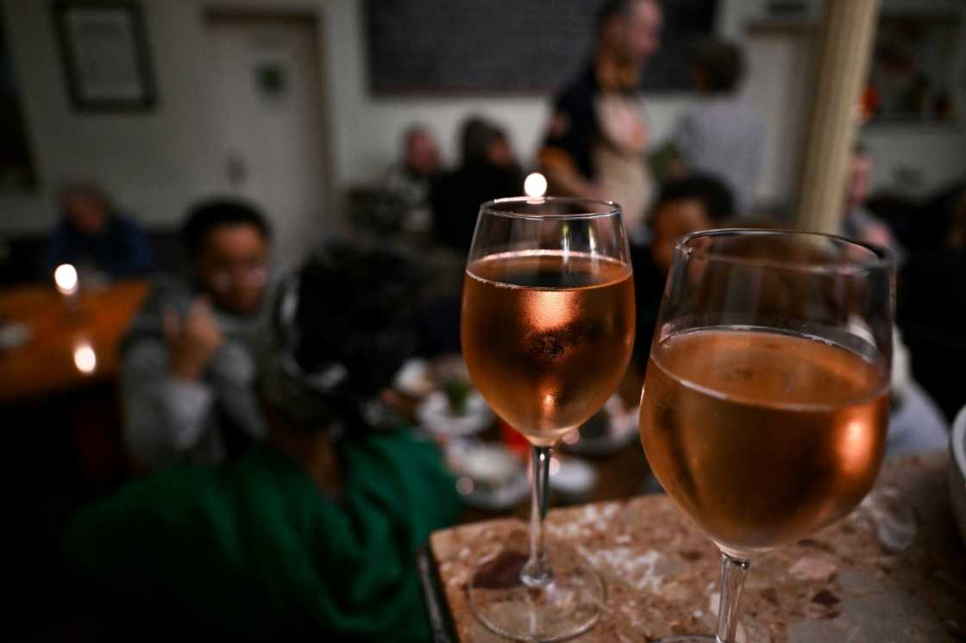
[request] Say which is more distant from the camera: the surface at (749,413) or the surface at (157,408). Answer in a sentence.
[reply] Seen from the camera, of the surface at (749,413) and the surface at (157,408) the further one is the surface at (157,408).
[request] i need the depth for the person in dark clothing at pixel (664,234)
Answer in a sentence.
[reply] In camera coordinates, the person in dark clothing at pixel (664,234) has a depth of 1.50 m.
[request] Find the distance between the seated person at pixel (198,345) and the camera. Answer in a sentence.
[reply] The camera sees the seated person at pixel (198,345) at a depth of 1.38 m.
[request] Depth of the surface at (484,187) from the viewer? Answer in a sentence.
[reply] Relative to the camera, the surface at (484,187) sits at a depth of 1.92 m.
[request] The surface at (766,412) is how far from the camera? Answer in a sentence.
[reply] Measured from the camera, the surface at (766,412) is 0.36 m away.
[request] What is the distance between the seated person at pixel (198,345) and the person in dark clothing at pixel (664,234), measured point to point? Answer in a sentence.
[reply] From the seated person at pixel (198,345) to the person in dark clothing at pixel (664,234) it is 0.97 m.
